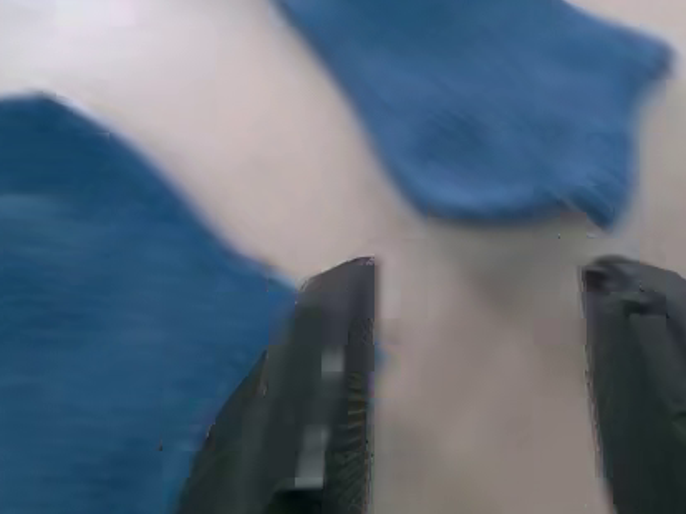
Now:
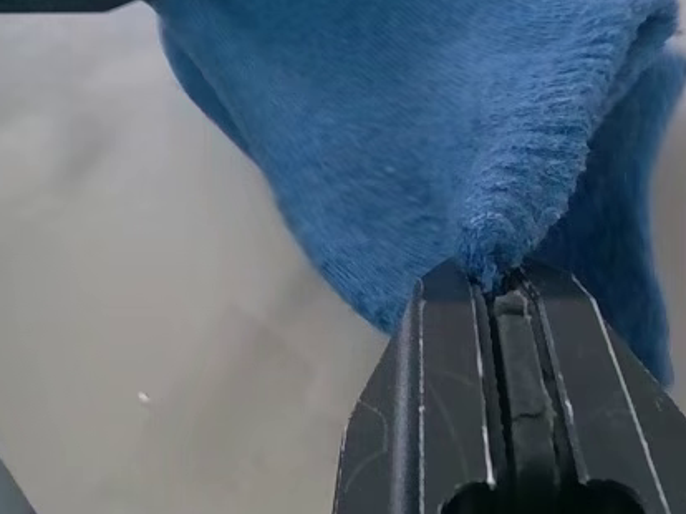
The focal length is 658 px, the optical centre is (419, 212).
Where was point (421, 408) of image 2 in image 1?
on the gripper
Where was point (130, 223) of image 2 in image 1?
out of view
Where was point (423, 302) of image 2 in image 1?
on the gripper
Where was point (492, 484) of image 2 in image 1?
on the gripper
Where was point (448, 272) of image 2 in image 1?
on the gripper
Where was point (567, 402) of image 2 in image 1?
on the gripper
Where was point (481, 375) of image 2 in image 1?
on the gripper
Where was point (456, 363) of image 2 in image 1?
on the gripper
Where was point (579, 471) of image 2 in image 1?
on the gripper
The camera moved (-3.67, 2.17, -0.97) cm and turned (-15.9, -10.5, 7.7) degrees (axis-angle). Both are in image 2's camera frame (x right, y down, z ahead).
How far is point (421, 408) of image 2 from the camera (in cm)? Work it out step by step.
Match in image 1: it moves with the camera, so can't triangulate
Depth ≈ 6.2 cm
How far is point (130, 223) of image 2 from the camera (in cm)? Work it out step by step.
Match in image 1: out of view, so can't triangulate
Depth ≈ 19.5 cm
